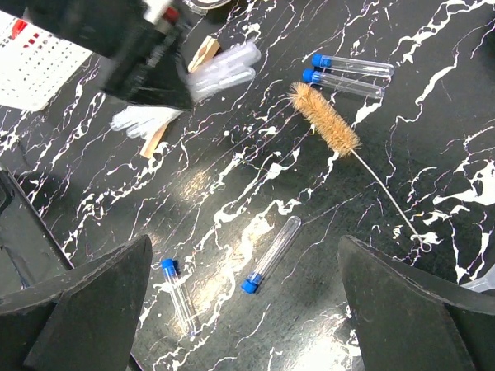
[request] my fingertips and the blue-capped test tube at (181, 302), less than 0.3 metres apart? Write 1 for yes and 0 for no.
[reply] 1
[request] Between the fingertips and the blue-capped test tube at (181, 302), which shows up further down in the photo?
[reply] the blue-capped test tube at (181, 302)
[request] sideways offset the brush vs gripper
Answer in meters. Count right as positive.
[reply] +0.064
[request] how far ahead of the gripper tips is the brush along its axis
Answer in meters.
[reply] 0.210
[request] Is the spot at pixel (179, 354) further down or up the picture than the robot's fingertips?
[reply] down
